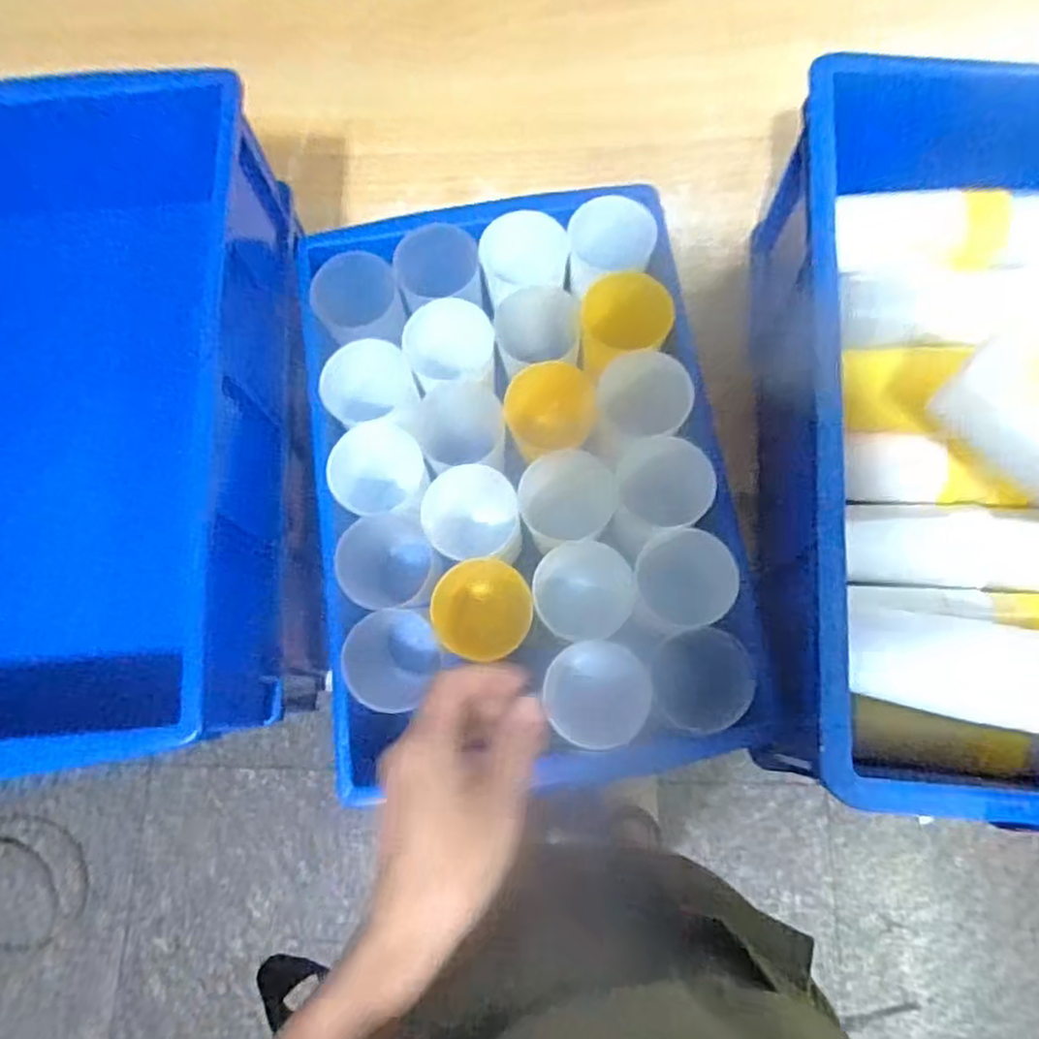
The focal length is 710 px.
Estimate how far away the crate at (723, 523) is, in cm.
51.2
